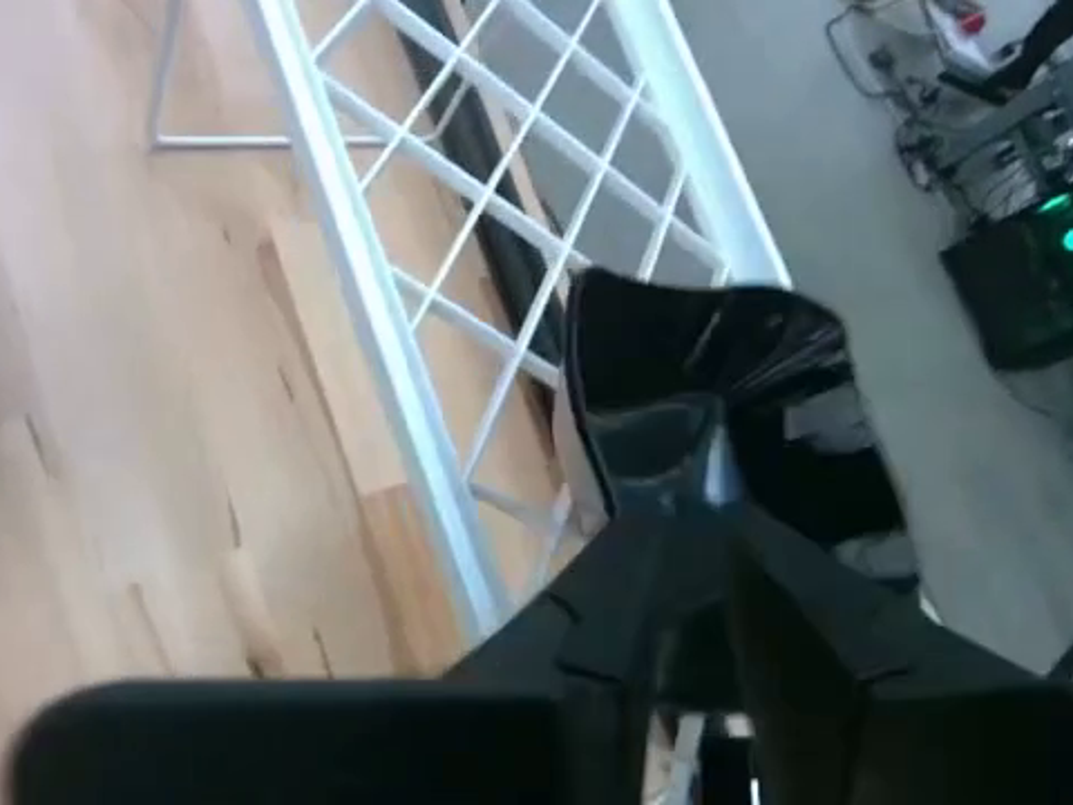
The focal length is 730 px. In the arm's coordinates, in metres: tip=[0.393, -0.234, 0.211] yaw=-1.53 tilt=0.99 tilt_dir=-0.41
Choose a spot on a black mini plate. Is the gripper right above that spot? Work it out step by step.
Black mini plate: pixel (700, 358)
Going straight down, the gripper lands at: (336, 682)
Error right in the image ≈ 0.016 m
Error up in the image ≈ 0.042 m
Image right, in the arm's axes = (cos(yaw), sin(yaw)) = (cos(-1.53), sin(-1.53)) = (0.041, -0.999)
Image up, in the arm's axes = (-sin(yaw), cos(yaw)) = (0.999, 0.041)
Move = error right × image right + error up × image up = 0.016 × (0.041, -0.999) + 0.042 × (0.999, 0.041) = (0.043, -0.014) m
Goal = tip + move = (0.393, -0.234) + (0.043, -0.014) = (0.436, -0.248) m
Length of the move = √(0.043² + (-0.014)²) = 0.045 m
Lined up (within 0.02 m)? 0.045 ≥ 0.02, so no
